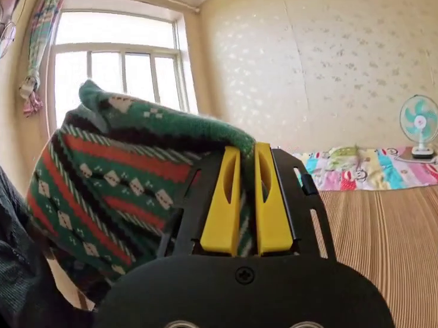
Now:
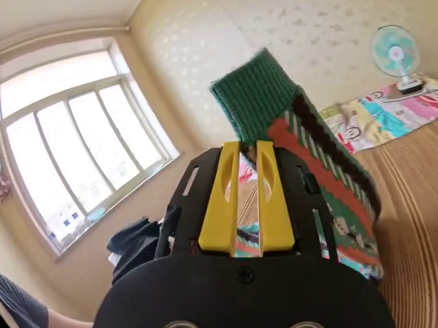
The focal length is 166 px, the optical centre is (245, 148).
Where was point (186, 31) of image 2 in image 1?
[251, 36]
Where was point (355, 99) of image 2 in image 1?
[373, 148]
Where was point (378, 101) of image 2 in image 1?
[391, 156]
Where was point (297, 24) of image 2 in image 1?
[348, 67]
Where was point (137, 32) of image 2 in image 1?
[206, 18]
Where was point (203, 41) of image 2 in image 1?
[263, 50]
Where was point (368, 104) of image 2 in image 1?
[382, 156]
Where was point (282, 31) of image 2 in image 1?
[333, 68]
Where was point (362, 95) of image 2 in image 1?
[380, 147]
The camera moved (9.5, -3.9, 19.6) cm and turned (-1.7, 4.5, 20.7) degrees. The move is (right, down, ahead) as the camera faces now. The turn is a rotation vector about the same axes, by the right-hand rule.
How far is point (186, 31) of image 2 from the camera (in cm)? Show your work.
Same point in image 1: (251, 36)
Lens distortion: too large to triangulate
Depth by eye: about 153.0 cm
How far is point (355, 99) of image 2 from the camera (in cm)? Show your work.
Same point in image 1: (373, 148)
Lens distortion: too large to triangulate
Depth by eye: about 123.1 cm
